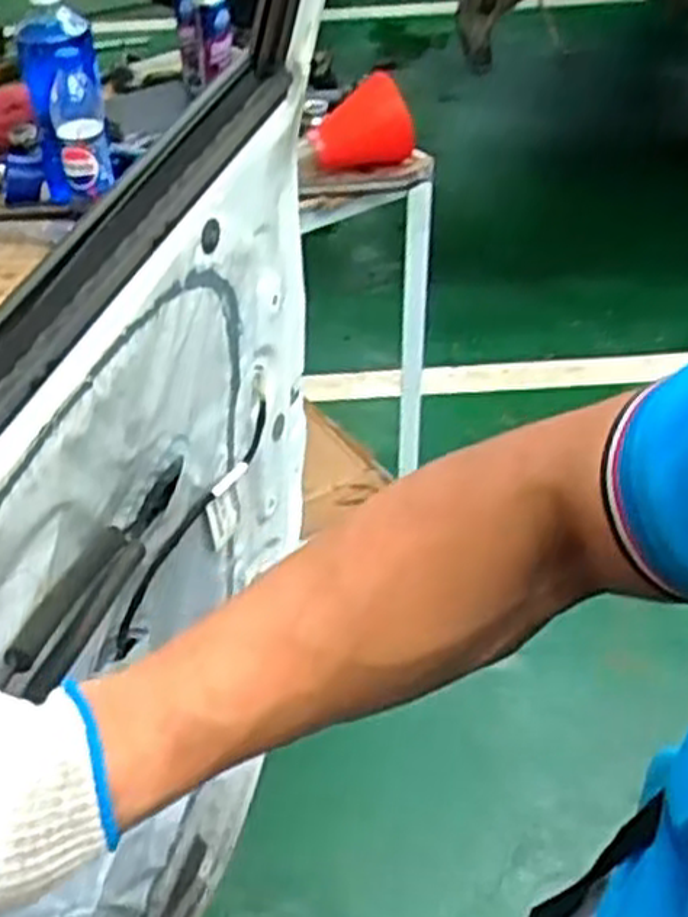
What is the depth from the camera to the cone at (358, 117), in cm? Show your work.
Opposite edges: (310, 134), (415, 133)
Real size parallel to the image plane ≈ 14.2 cm
Size in pixels = √((415 − 310)² + (134 − 133)²) = 105 px
Focal length ≈ 1020 px
Distance = focal length × real size / size in pixels = 1020 × 14.2 / 105 = 137.9 cm
